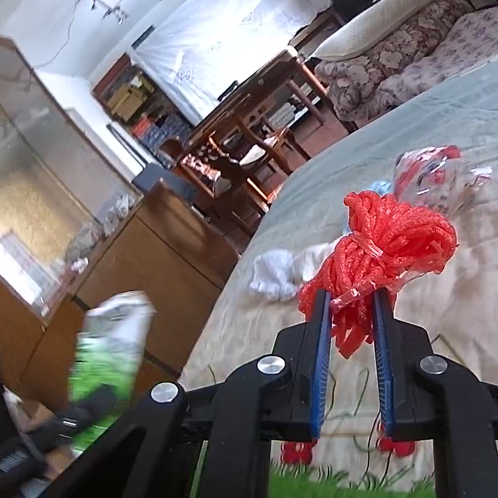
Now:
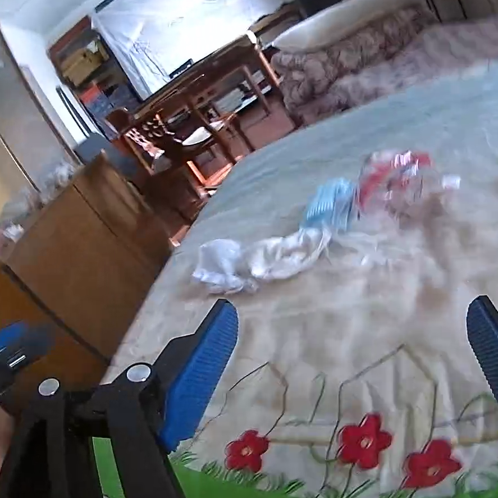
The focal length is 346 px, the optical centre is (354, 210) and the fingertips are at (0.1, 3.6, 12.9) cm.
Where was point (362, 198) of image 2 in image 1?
[397, 197]
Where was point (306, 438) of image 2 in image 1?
[350, 431]
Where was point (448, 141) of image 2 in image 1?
[480, 129]
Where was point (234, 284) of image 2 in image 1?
[288, 291]
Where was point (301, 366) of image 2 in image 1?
[348, 363]
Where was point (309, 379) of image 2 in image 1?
[355, 374]
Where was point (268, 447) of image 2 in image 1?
[318, 441]
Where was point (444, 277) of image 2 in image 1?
[478, 266]
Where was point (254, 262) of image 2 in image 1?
[304, 269]
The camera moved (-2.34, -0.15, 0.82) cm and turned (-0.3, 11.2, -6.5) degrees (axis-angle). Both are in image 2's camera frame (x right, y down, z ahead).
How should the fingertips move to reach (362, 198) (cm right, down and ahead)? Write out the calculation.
Match in image 1: (397, 197)
Lens distortion: small
With the camera's turn undone = (397, 197) rotated by (0.3, -11.2, 6.5) degrees = (331, 196)
Parallax in x = 331 − 362 = -31 px
Pixels from centre = 331 − 354 = -23 px
Depth = (focal length × move right − pixels from centre × move ahead) / parallax = (346 × (-2.34) − (-23) × 0.82) / (-31) = (-809.64 − (-18.86)) / (-31) = -790.78 / (-31) = 25.5 cm
Right of the camera = (x − centre x) × depth / focal length = (362 − 354) × 25.5 / 346 = 0.6 cm
Down from the camera = (y − centre y) × depth / focal length = (198 − 210) × 25.5 / 346 = -0.9 cm
From the fingertips = (right, down, depth) − fingertips = (0.6, -0.9, 25.5) − (0.1, 3.6, 12.9) = (0.5, -4.5, 12.6) cm
If I closed now, would that point be between the fingertips? no
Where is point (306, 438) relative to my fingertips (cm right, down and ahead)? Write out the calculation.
Match in image 1: (350, 431)
Lens distortion: noticeable, but triangulation still works here
With the camera's turn undone = (350, 431) rotated by (0.3, -11.2, 6.5) degrees = (256, 429)
Parallax in x = 256 − 306 = -50 px
Pixels from centre = 256 − 354 = -98 px
Depth = (focal length × move right − pixels from centre × move ahead) / parallax = (346 × (-2.34) − (-98) × 0.82) / (-50) = (-809.64 − (-80.36)) / (-50) = -729.28 / (-50) = 14.6 cm
Right of the camera ≈ -2.4 cm
Down from the camera ≈ 11.6 cm
From the fingertips = (right, down, depth) − fingertips = (-2.4, 11.6, 14.6) − (0.1, 3.6, 12.9) = (-2.5, 8.0, 1.7) cm
If I closed now, would that point be between the fingertips? no
